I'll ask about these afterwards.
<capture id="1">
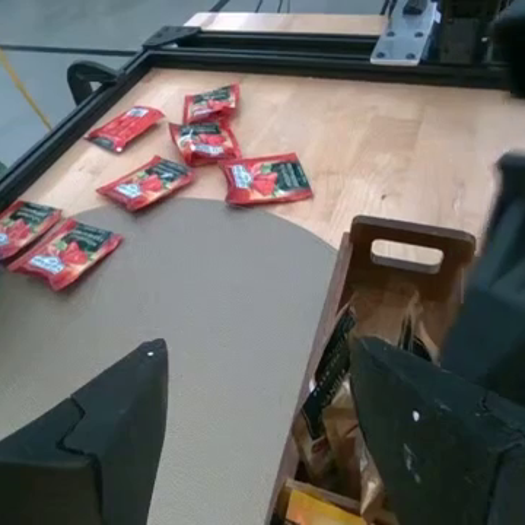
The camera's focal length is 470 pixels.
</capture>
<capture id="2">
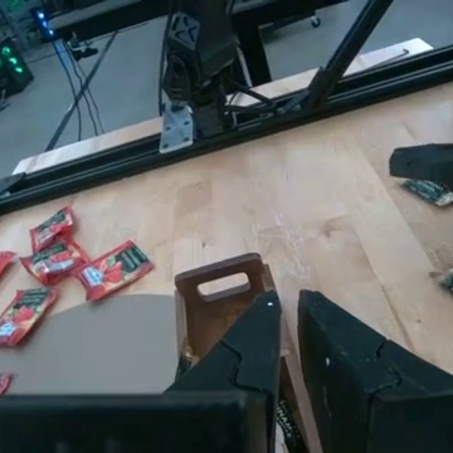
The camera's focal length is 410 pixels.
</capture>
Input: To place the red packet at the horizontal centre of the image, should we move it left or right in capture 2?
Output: Right.
